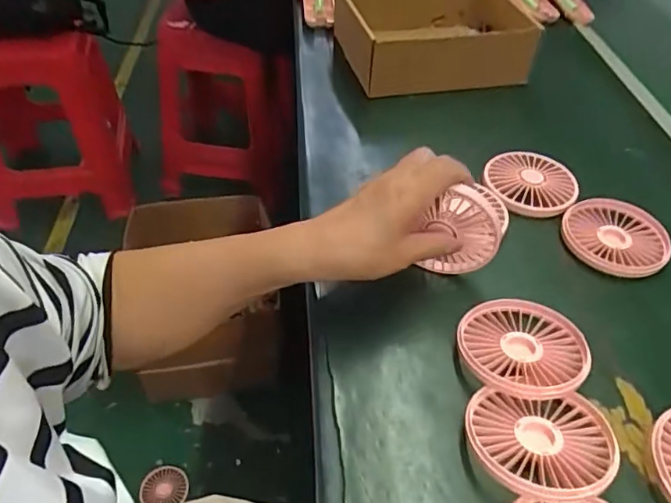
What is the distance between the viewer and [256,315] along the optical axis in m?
1.02

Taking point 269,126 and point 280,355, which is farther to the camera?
point 269,126

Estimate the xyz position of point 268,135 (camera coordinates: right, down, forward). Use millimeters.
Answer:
(-169, -292, 1349)

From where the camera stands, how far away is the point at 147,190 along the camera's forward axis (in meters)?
1.44

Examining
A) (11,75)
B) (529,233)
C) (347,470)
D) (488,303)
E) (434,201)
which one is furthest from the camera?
(11,75)

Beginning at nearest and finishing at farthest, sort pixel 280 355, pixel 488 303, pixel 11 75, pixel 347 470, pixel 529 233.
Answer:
pixel 347 470 → pixel 488 303 → pixel 529 233 → pixel 280 355 → pixel 11 75

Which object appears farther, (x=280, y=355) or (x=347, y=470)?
(x=280, y=355)

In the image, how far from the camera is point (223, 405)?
1080 mm

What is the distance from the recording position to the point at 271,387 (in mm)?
1065

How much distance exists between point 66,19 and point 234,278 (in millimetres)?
993

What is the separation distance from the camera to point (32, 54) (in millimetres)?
1146

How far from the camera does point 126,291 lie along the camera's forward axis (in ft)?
1.30

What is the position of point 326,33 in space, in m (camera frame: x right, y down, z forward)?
(-0.011, -0.282, 0.694)

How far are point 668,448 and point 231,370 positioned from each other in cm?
85.0

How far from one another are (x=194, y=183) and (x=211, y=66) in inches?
12.24

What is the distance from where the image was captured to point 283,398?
1.06 metres

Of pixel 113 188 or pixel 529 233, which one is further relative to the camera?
pixel 113 188

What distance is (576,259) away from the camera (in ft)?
1.53

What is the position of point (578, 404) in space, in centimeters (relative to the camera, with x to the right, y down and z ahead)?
(16.1, 10.2, 35.5)

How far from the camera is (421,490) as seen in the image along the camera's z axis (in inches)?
12.73

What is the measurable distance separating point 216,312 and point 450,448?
19.0cm

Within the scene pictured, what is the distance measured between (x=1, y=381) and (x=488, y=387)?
28.2 centimetres

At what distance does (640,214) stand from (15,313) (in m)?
0.49
